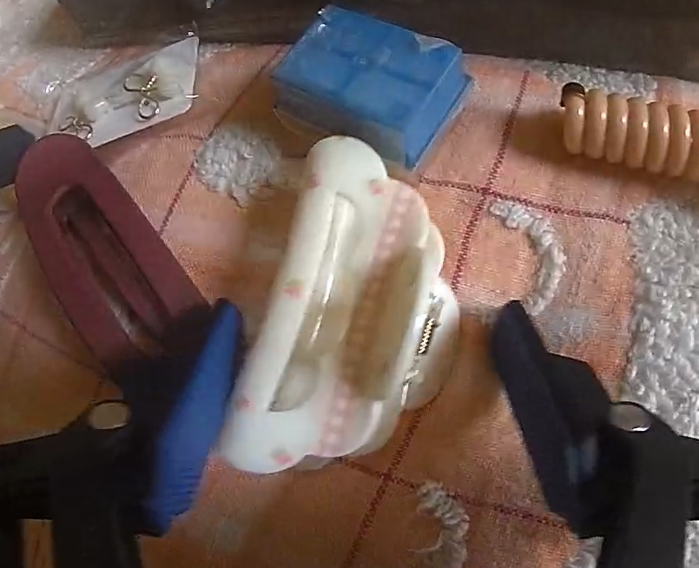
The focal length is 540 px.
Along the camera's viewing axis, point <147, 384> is 8.9 centimetres out.
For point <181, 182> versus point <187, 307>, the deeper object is point <181, 182>.
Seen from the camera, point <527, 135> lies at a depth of 12.9 centimetres.
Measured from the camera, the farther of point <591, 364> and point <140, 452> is point <591, 364>.
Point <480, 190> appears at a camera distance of 12.8 centimetres.
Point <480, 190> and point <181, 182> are 8.4 centimetres apart.
